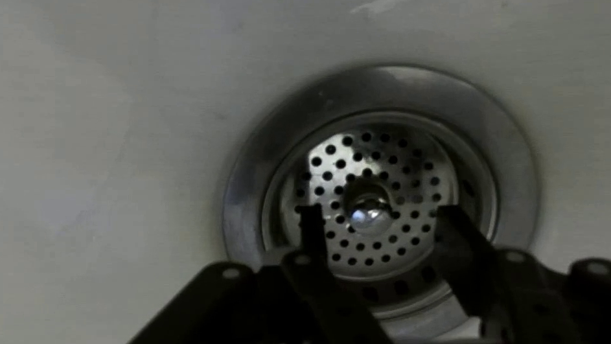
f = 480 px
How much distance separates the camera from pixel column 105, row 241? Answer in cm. 16.4 centimeters
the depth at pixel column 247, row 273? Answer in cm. 11.9 centimeters
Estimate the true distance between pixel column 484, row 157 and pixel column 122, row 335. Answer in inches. 5.8 inches
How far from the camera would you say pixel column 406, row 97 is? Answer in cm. 15.2 centimeters
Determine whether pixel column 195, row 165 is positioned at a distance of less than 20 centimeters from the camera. yes
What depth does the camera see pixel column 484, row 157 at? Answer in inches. 6.4 inches
